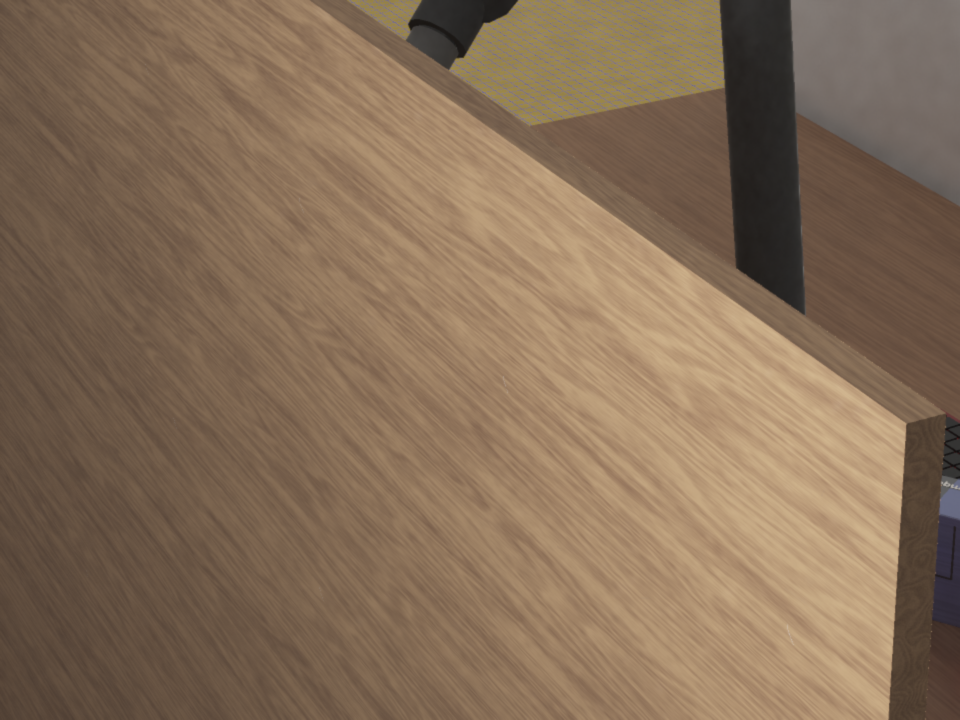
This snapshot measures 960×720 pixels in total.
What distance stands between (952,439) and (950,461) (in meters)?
0.043

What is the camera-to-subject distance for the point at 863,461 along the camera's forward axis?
3.657ft

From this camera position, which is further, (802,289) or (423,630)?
(802,289)

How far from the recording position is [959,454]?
2276 millimetres

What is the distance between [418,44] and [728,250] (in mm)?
760

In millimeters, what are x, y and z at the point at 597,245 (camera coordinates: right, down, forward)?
(59, -57, 1303)

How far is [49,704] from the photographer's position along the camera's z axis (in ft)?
8.793

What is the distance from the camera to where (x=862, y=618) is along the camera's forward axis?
1144 millimetres

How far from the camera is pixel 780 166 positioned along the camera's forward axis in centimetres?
196.9

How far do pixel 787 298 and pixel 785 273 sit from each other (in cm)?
2.2

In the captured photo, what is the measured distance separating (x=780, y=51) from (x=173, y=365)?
0.524 metres

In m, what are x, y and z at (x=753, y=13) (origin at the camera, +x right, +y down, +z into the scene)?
(0.201, -0.255, 1.913)

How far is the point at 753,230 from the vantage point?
199.3cm

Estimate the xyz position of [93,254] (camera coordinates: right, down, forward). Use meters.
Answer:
(-0.321, -0.088, 2.160)

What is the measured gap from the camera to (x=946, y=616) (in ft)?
6.730

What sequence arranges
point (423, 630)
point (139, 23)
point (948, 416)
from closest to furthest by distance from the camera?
point (423, 630) < point (139, 23) < point (948, 416)

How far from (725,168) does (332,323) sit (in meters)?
1.315

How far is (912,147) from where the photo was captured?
2900 millimetres

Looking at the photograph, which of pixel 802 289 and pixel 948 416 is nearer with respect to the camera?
pixel 802 289

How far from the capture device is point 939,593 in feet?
6.714

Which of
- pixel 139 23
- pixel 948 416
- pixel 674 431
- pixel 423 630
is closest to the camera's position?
pixel 674 431

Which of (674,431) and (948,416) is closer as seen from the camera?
(674,431)

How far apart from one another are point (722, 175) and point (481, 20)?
0.892 m
